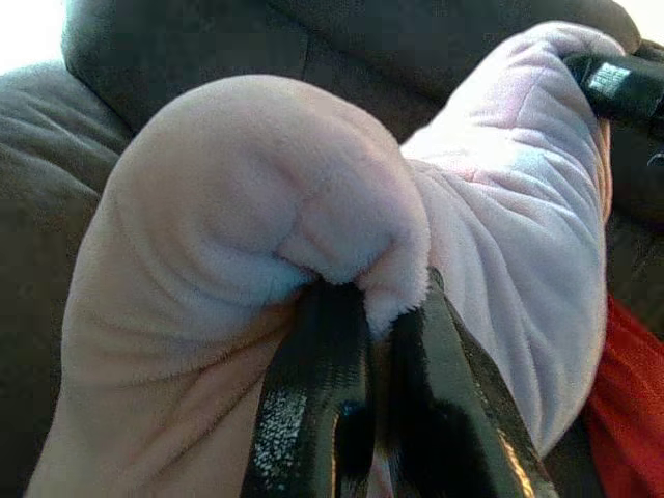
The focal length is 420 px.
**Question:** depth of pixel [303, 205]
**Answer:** Around 7 centimetres.

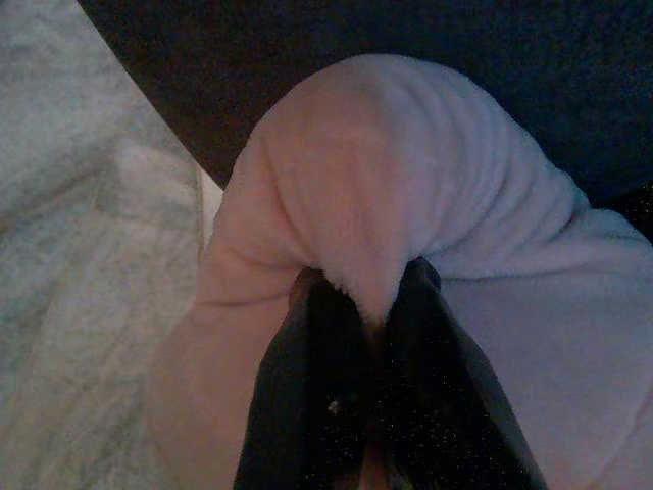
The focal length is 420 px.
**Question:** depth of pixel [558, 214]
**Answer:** Around 11 centimetres.

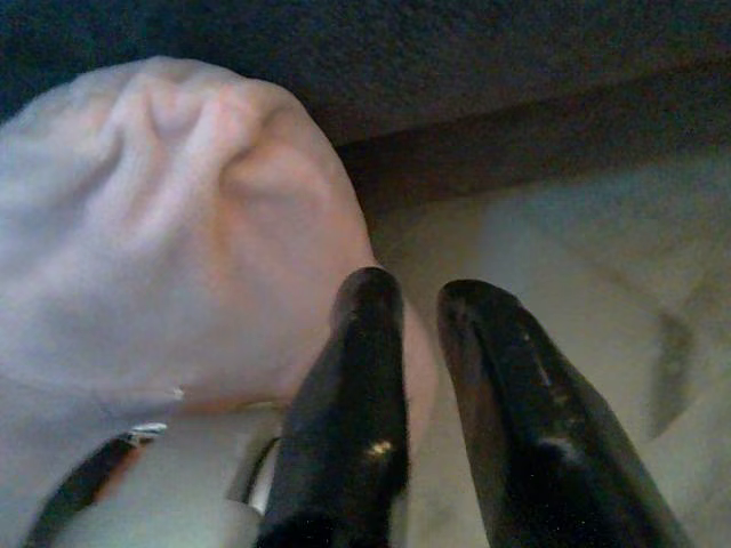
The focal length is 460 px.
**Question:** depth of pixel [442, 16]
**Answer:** Around 14 centimetres.

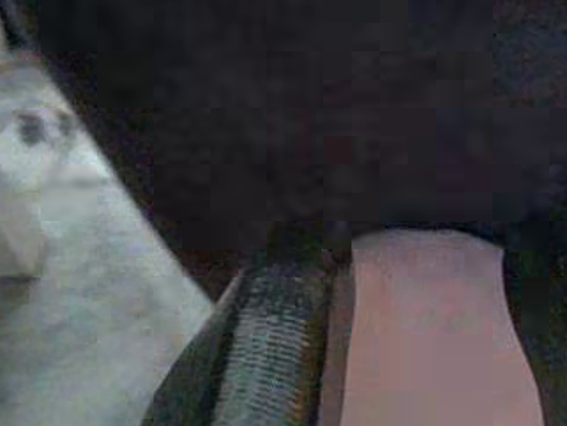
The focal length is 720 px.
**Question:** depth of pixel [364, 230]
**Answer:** Around 36 centimetres.

